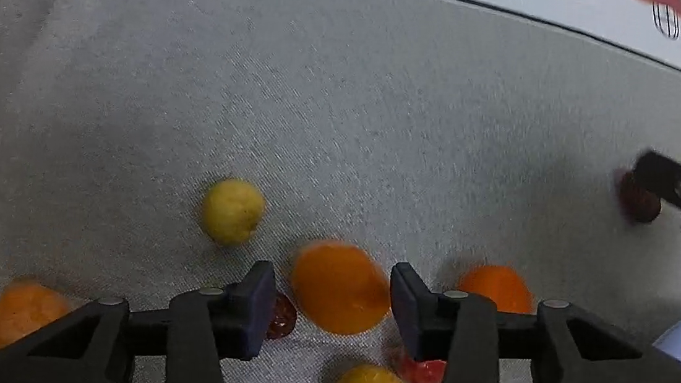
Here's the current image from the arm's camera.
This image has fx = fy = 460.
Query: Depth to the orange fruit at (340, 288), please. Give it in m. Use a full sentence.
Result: The camera sees the orange fruit at (340, 288) at a depth of 0.169 m.
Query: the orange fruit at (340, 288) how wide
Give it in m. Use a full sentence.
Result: The real width of the orange fruit at (340, 288) is roughly 0.042 m.
